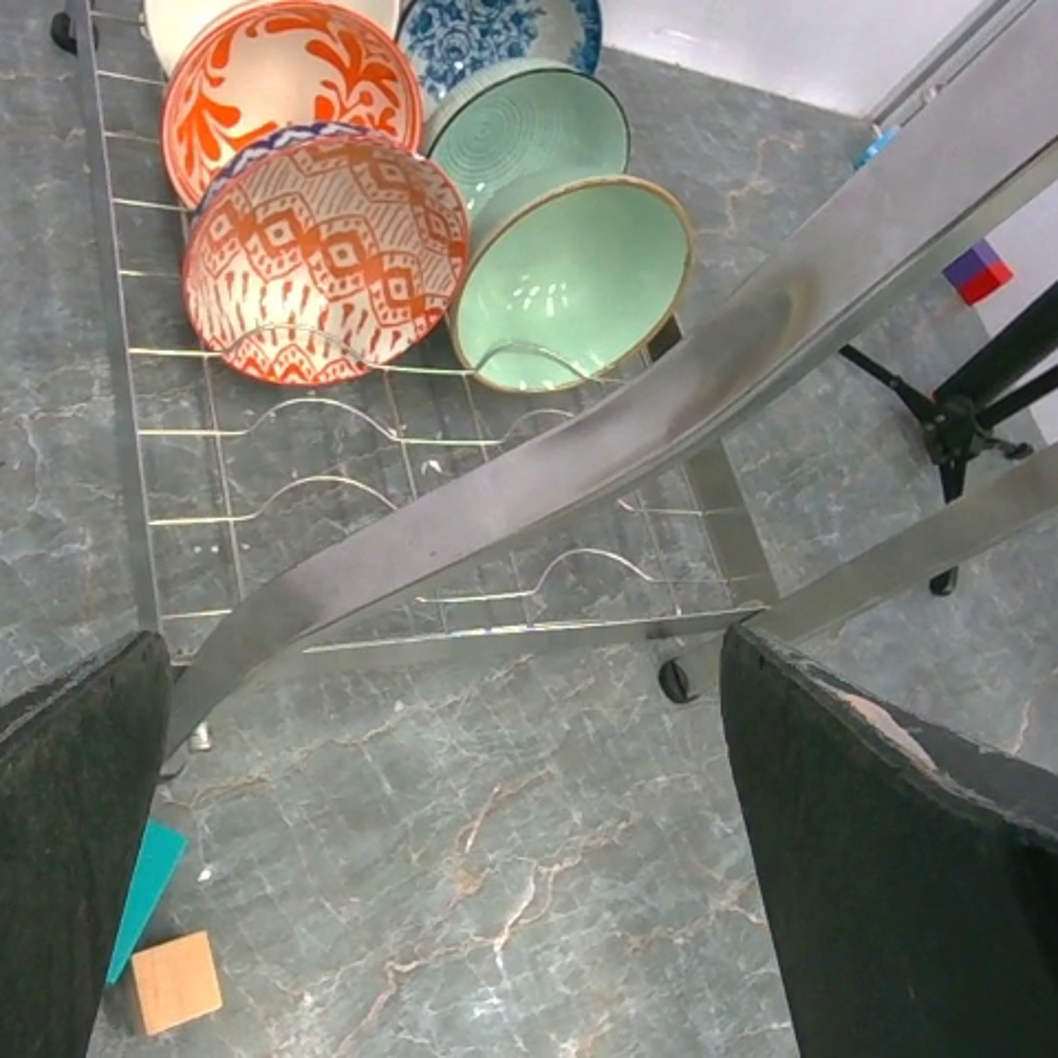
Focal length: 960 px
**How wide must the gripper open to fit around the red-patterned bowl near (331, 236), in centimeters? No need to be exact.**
Approx. 12 cm.

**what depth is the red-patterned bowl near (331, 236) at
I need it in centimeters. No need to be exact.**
Approx. 41 cm.

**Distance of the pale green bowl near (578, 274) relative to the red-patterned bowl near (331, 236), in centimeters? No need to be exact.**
Approx. 12 cm.

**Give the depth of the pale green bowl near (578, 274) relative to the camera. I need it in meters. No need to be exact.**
Approx. 0.45 m.

